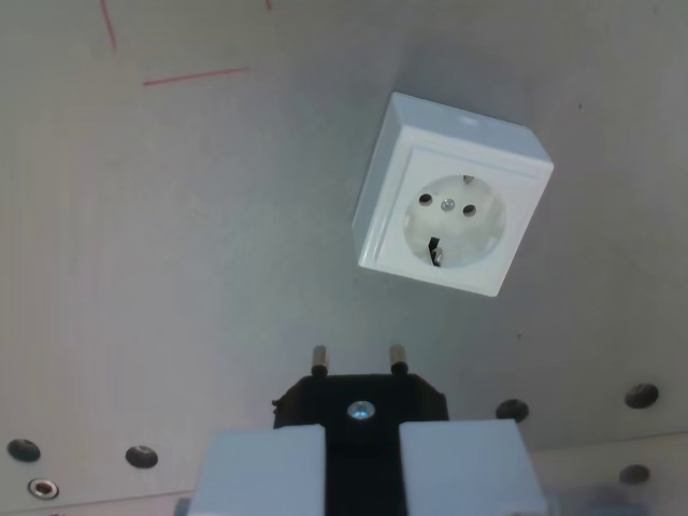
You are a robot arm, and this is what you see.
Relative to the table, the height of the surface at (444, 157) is 56 mm.
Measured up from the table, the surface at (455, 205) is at 37 mm.
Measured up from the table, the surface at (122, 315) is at 0 mm.
